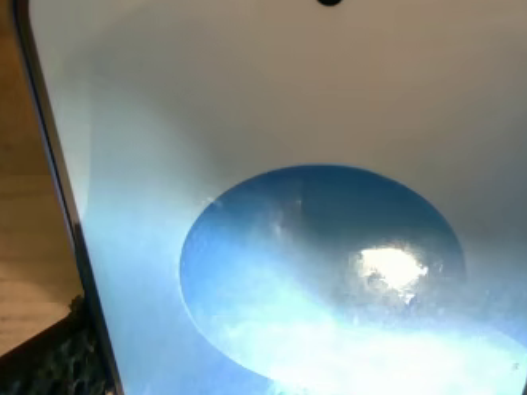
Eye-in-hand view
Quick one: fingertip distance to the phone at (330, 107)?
~5 cm
